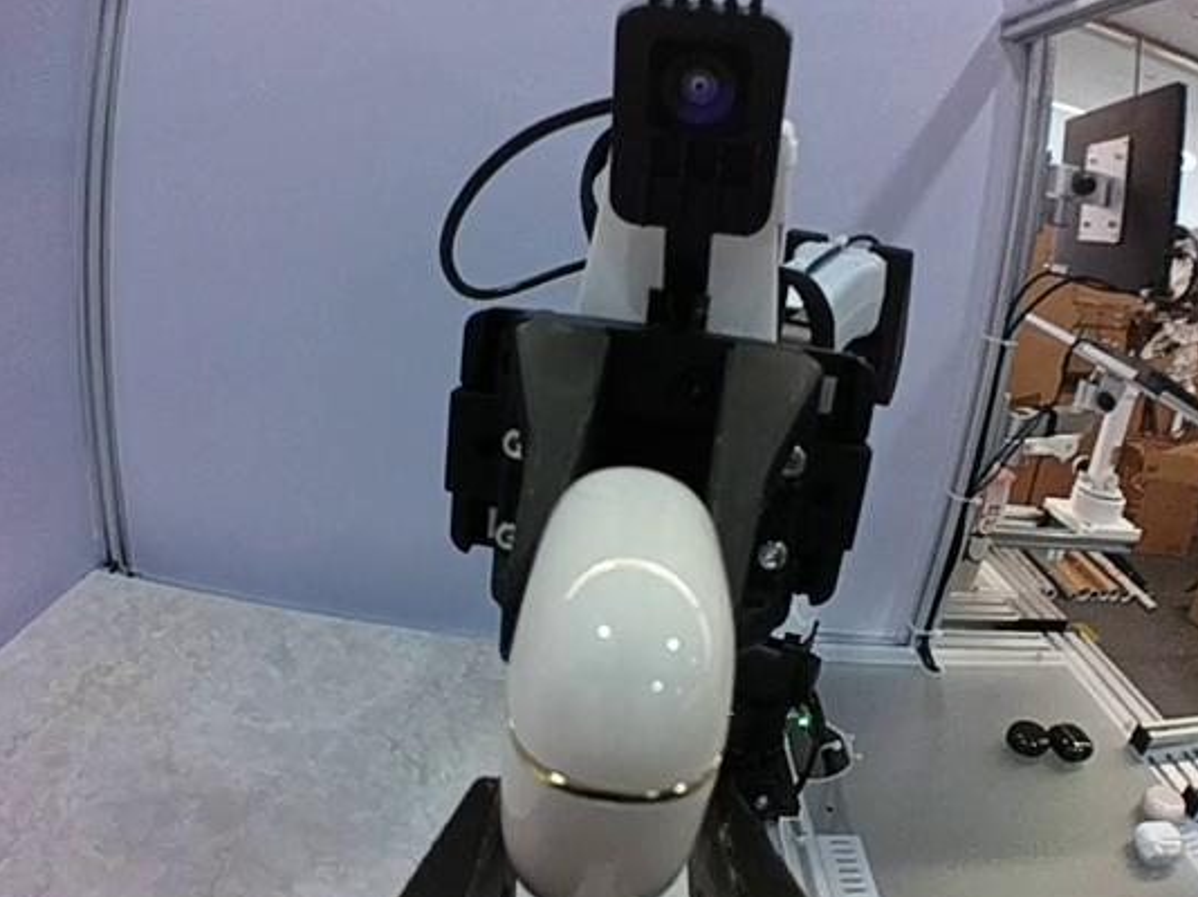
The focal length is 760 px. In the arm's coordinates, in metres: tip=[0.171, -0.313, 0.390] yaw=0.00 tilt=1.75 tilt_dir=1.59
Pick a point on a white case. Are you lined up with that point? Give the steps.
White case: pixel (618, 676)
Where the gripper would land if lowered vertically: (601, 812)
Gap right in the image ≈ -0.002 m
Gap up in the image ≈ -0.019 m (measured in the arm's xy plane; from this camera angle, the point appears above the landing spot)
Image right, in the arm's axes = (cos(yaw), sin(yaw)) = (cos(0.00), sin(0.00)) = (1.000, 0.000)
Image up, in the arm's axes = (-sin(yaw), cos(yaw)) = (0.000, 1.000)
Move = gap right × image right + gap up × image up = -0.002 × (1.000, 0.000) + (-0.019) × (0.000, 1.000) = (-0.002, -0.019) m
Target = tip + move = (0.171, -0.313) + (-0.002, -0.019) = (0.169, -0.332) m
Distance to move = √((-0.002)² + (-0.019)²) = 0.019 m
Lined up (within 0.02 m)? 0.019 < 0.02, so yes
